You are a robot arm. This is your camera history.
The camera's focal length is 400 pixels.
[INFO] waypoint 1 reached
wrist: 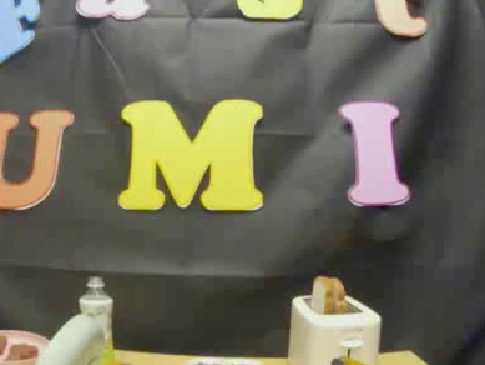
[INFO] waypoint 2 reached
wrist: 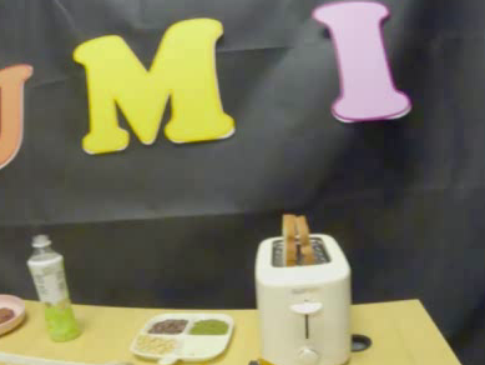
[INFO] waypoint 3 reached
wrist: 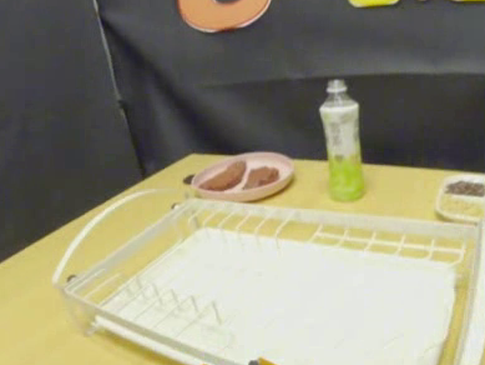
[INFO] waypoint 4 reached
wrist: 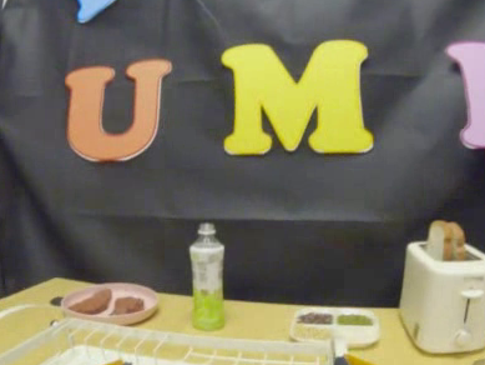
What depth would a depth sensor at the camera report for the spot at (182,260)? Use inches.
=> 37.2 in.
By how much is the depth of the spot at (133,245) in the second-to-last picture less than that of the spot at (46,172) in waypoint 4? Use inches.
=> 21.0 in.
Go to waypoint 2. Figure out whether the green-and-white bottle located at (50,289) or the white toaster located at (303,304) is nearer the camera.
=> The white toaster.
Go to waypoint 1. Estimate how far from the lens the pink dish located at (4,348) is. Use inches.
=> 26.3 in.
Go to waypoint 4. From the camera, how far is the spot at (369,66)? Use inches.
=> 34.5 in.
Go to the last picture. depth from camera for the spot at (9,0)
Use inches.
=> 40.1 in.
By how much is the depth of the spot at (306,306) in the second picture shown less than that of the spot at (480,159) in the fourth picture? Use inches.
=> 13.5 in.
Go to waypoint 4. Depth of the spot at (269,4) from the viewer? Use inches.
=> 36.4 in.
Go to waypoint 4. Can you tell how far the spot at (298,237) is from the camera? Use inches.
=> 35.1 in.
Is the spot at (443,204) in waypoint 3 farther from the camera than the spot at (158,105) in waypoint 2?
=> No.
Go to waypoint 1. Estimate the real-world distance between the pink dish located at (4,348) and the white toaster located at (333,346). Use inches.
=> 26.1 in.
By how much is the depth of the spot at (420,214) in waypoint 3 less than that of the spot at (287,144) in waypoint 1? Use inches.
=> 15.8 in.
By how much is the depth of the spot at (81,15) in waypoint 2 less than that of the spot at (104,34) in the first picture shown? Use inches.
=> 6.7 in.
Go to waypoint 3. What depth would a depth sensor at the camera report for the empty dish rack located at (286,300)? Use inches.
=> 15.6 in.
